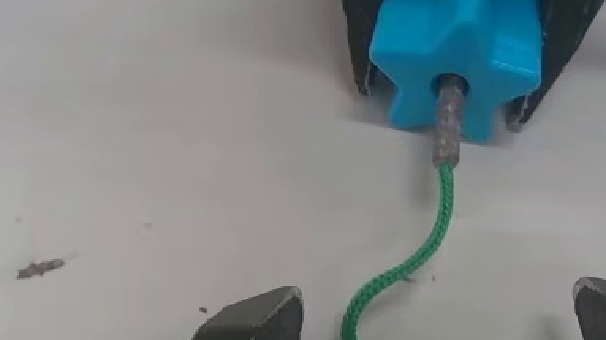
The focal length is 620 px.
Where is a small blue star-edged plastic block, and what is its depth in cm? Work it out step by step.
Location: (459, 15)
Opposite edges: (375, 30), (540, 30)
Size in the image = 540 - 375 = 165 px
Physical size ≈ 3.1 cm
Depth = focal length · physical size / size in the image = 620 · 3.1 / 165 = 11.6 cm
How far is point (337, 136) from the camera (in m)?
0.129
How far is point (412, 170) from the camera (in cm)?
12.6
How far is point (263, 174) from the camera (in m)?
0.121
